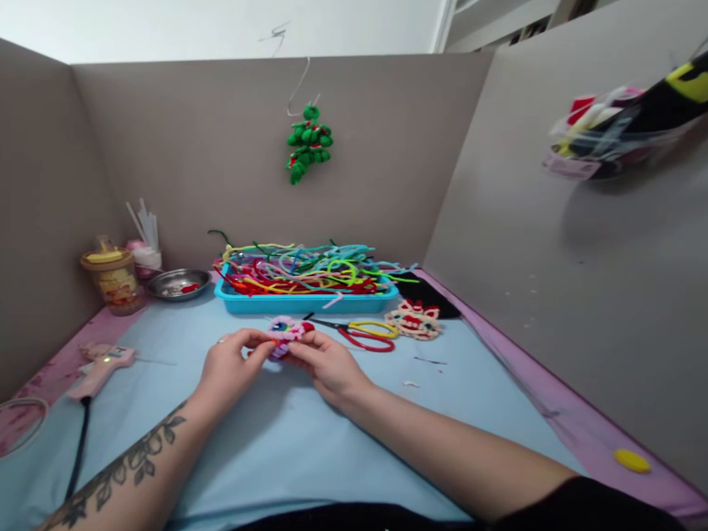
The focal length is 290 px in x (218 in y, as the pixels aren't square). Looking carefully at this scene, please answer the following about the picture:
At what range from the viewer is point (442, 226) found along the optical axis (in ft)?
2.599

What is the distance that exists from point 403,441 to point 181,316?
1.480 feet

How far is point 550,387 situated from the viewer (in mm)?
520

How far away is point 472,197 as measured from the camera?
68.3 cm

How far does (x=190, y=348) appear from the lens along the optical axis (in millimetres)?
438

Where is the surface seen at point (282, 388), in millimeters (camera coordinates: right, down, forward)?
(-103, 235, 415)

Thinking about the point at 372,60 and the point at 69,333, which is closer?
the point at 69,333

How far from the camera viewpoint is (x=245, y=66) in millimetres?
474

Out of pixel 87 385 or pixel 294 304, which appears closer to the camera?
pixel 87 385

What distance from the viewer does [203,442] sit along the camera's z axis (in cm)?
28.6

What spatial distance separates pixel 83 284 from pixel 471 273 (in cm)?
77.8

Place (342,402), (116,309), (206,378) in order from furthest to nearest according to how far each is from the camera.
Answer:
1. (116,309)
2. (342,402)
3. (206,378)

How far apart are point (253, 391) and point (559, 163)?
539 mm

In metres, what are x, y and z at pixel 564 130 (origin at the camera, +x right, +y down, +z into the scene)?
(0.216, -0.195, 0.384)

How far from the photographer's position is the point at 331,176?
0.683 m

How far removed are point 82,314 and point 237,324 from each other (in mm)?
298

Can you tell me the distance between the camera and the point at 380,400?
13.79 inches

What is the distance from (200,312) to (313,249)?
33.5cm

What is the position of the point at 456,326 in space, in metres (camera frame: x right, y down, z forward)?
(0.182, 0.153, 0.637)

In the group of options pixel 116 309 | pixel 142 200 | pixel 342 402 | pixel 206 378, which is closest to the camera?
pixel 206 378

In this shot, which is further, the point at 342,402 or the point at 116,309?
the point at 116,309

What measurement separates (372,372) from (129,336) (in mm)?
424

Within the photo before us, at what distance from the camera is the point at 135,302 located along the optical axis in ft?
1.634
